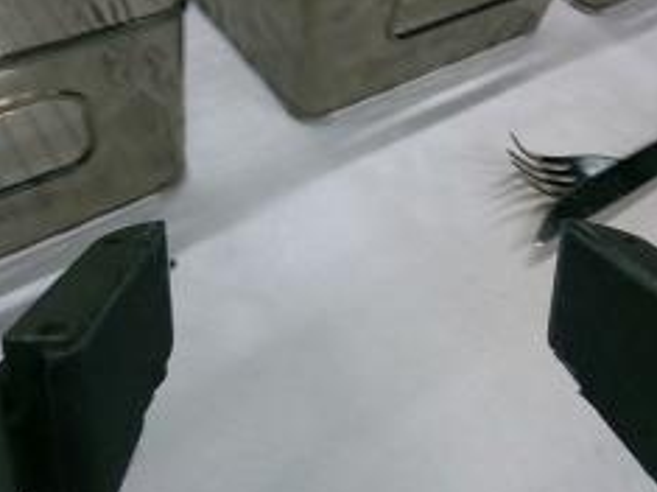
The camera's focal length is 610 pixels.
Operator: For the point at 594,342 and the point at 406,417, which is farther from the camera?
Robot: point at 406,417
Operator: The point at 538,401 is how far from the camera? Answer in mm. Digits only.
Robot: 196
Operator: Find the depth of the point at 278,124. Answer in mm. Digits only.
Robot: 245
